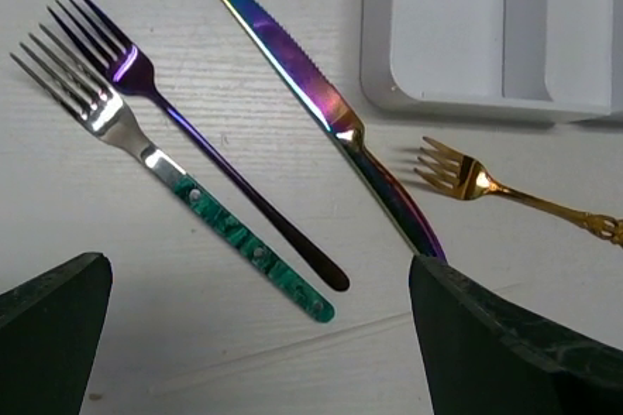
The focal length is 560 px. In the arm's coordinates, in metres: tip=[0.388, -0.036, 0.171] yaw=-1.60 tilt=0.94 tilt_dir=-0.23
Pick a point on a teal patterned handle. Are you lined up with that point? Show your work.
Teal patterned handle: at (198, 199)
Going straight down, the gripper lands at: (197, 243)
Gap right in the image ≈ -0.001 m
Gap up in the image ≈ 0.024 m
Image right, in the arm's axes = (cos(yaw), sin(yaw)) = (cos(-1.60), sin(-1.60)) = (-0.029, -1.000)
Image up, in the arm's axes = (-sin(yaw), cos(yaw)) = (1.000, -0.029)
Move = gap right × image right + gap up × image up = -0.001 × (-0.029, -1.000) + 0.024 × (1.000, -0.029) = (0.024, 0.000) m
Target = tip + move = (0.388, -0.036) + (0.024, 0.000) = (0.412, -0.036) m
Distance to move = √(0.024² + 0.000²) = 0.024 m
Lined up (within 0.02 m)? 0.024 ≥ 0.02, so no
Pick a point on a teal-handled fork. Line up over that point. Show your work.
Teal-handled fork: at (69, 81)
Going straight down, the gripper lands at: (197, 243)
Gap right in the image ≈ -0.066 m
Gap up in the image ≈ 0.084 m
Image right, in the arm's axes = (cos(yaw), sin(yaw)) = (cos(-1.60), sin(-1.60)) = (-0.029, -1.000)
Image up, in the arm's axes = (-sin(yaw), cos(yaw)) = (1.000, -0.029)
Move = gap right × image right + gap up × image up = -0.066 × (-0.029, -1.000) + 0.084 × (1.000, -0.029) = (0.086, 0.064) m
Target = tip + move = (0.388, -0.036) + (0.086, 0.064) = (0.474, 0.028) m
Distance to move = √(0.086² + 0.064²) = 0.107 m
Lined up before the move (within 0.02 m)? 0.107 ≥ 0.02, so no
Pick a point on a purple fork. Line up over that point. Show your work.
Purple fork: at (113, 52)
Going straight down, the gripper lands at: (197, 243)
Gap right in the image ≈ -0.045 m
Gap up in the image ≈ 0.100 m
Image right, in the arm's axes = (cos(yaw), sin(yaw)) = (cos(-1.60), sin(-1.60)) = (-0.029, -1.000)
Image up, in the arm's axes = (-sin(yaw), cos(yaw)) = (1.000, -0.029)
Move = gap right × image right + gap up × image up = -0.045 × (-0.029, -1.000) + 0.100 × (1.000, -0.029) = (0.101, 0.042) m
Target = tip + move = (0.388, -0.036) + (0.101, 0.042) = (0.489, 0.006) m
Distance to move = √(0.101² + 0.042²) = 0.109 m
Lined up before the move (within 0.02 m)? 0.109 ≥ 0.02, so no
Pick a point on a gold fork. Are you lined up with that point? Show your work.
Gold fork: at (454, 172)
Going straight down, the gripper lands at: (197, 243)
Gap right in the image ≈ 0.153 m
Gap up in the image ≈ 0.040 m
Image right, in the arm's axes = (cos(yaw), sin(yaw)) = (cos(-1.60), sin(-1.60)) = (-0.029, -1.000)
Image up, in the arm's axes = (-sin(yaw), cos(yaw)) = (1.000, -0.029)
Move = gap right × image right + gap up × image up = 0.153 × (-0.029, -1.000) + 0.040 × (1.000, -0.029) = (0.036, -0.154) m
Target = tip + move = (0.388, -0.036) + (0.036, -0.154) = (0.424, -0.190) m
Distance to move = √(0.036² + (-0.154)²) = 0.158 m
Lined up (within 0.02 m)? 0.158 ≥ 0.02, so no
